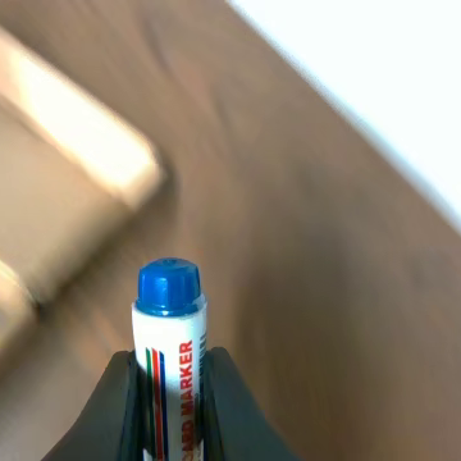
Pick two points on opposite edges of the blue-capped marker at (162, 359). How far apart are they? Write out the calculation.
Physical span ~ 1.2 cm
Opposite edges: (137, 359), (202, 359)
Span in the image = 202 - 137 = 65 px
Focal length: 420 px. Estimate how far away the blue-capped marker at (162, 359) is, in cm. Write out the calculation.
Depth = focal length * physical span / span in the image = 420 * 1.2 / 65 = 7.8 cm
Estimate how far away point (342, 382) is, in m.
0.326
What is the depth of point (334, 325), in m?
0.340
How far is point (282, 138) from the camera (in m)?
0.386
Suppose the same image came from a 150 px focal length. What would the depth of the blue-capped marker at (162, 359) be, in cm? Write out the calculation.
Depth = focal length * physical span / span in the image = 150 * 1.2 / 65 = 2.8 cm
